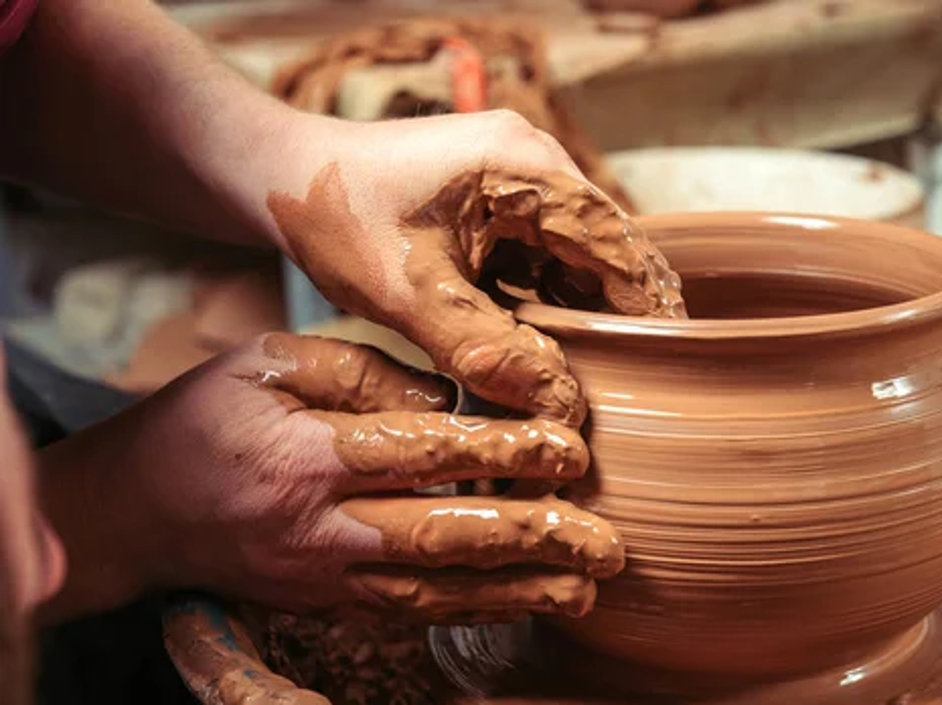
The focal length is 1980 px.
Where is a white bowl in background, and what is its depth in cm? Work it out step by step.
Pixel: (766, 183)
Endpoints: (608, 163), (920, 191)
Size in the image = sqrt((920 - 608)^2 + (191 - 163)^2) = 313 px
True size ≈ 22.6 cm
Distance = focal length * true size / size in the image = 1980 * 22.6 / 313 = 143.0 cm
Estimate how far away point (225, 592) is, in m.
0.798
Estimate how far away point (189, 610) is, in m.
0.788
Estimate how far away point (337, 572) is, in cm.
77.7
